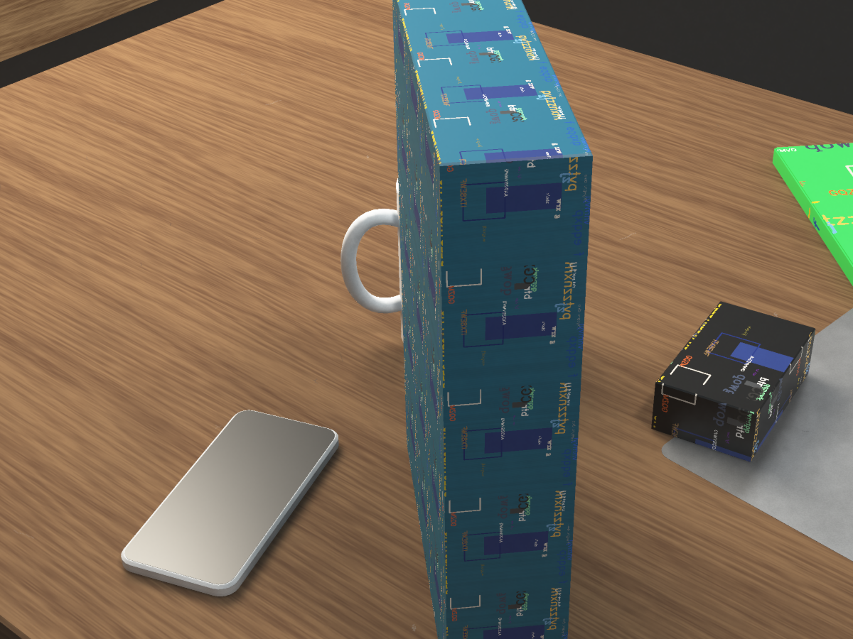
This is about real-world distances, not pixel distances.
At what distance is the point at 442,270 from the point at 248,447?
316mm

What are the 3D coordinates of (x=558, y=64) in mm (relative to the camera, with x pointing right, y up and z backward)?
(120, 231, -1291)

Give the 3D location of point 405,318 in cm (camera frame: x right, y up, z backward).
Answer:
(-1.1, 0.1, -76.3)

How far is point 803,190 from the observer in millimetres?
1060

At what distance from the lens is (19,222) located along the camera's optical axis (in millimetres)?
1066

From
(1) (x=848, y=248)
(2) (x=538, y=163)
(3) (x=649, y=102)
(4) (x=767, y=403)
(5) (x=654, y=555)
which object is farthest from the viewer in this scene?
(3) (x=649, y=102)

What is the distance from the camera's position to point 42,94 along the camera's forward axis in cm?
125.8

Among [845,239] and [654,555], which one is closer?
[654,555]

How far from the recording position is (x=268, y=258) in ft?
3.334

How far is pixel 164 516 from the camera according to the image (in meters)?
0.775

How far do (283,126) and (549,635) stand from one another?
0.644 m

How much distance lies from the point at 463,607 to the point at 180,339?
1.180 ft

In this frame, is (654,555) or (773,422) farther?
(773,422)

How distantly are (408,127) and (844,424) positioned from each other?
35.7 cm

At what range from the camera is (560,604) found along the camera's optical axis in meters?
0.649

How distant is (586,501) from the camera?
0.792 meters

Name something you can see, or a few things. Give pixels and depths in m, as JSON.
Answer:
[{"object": "phone", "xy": [231, 503], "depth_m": 0.783}]

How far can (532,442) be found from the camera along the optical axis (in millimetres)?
594
